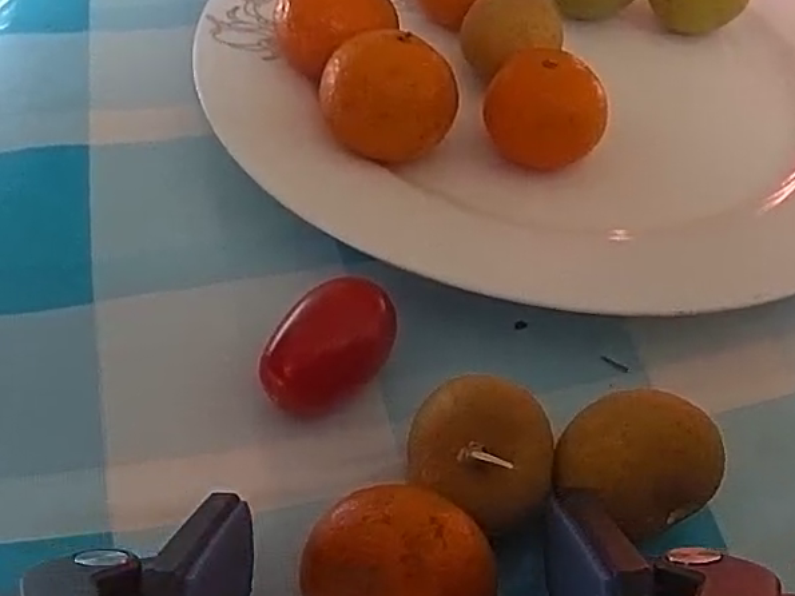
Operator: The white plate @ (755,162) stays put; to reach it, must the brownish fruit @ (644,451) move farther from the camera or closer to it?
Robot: farther
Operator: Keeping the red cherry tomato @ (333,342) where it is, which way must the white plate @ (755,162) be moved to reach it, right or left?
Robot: left
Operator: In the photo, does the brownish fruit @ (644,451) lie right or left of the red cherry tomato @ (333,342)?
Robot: right
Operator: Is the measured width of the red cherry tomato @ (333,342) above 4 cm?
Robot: no
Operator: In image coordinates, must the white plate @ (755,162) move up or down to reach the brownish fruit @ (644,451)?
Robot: down
